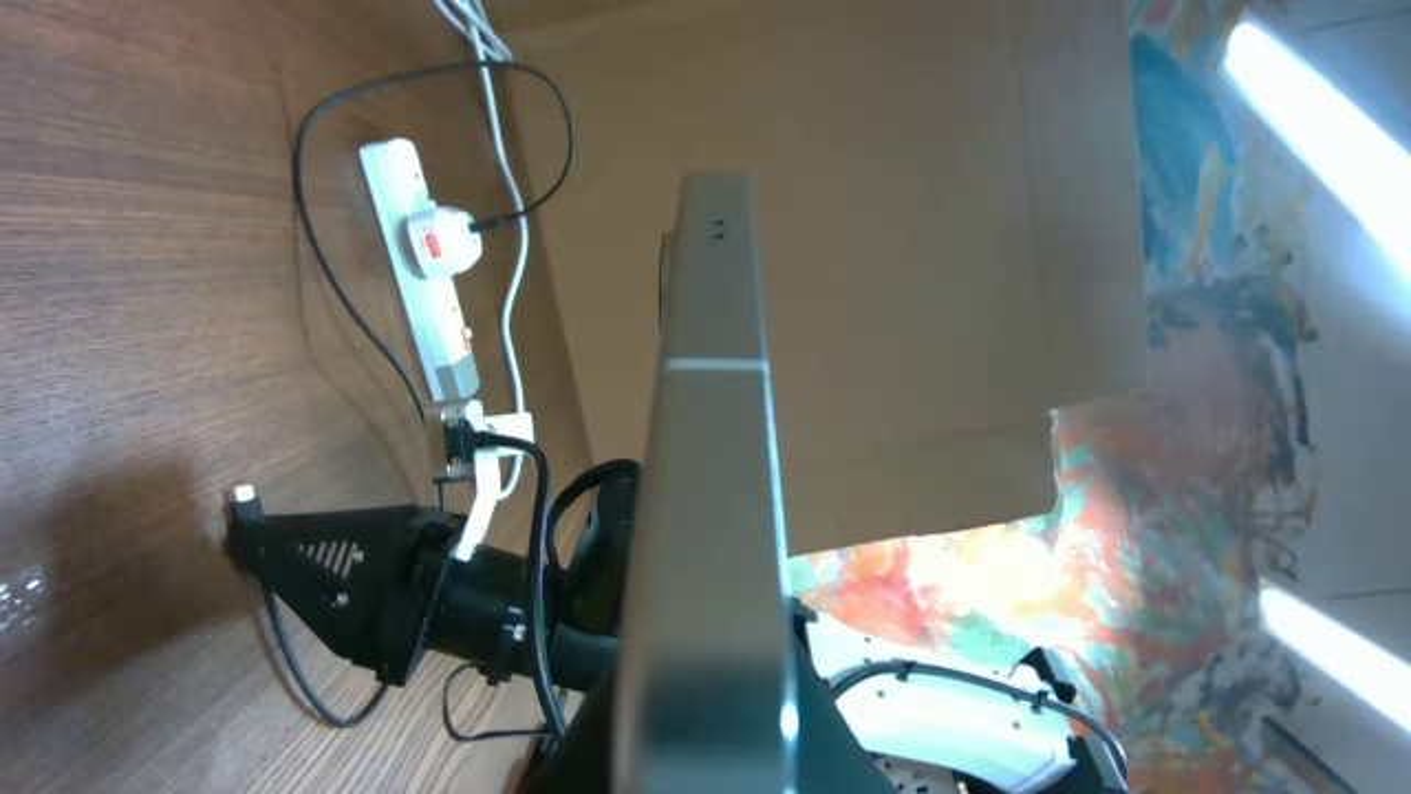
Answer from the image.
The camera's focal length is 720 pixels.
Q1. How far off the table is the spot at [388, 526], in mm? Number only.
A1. 84

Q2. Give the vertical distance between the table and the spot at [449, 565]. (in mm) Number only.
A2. 106

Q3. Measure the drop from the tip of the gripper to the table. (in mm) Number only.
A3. 253

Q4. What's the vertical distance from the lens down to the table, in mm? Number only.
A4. 268

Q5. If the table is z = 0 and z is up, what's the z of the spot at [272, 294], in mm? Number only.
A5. 0

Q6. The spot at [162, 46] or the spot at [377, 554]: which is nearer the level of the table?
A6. spot at [162, 46]

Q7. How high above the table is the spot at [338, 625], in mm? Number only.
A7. 57

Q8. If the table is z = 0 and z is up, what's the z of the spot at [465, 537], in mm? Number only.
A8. 110

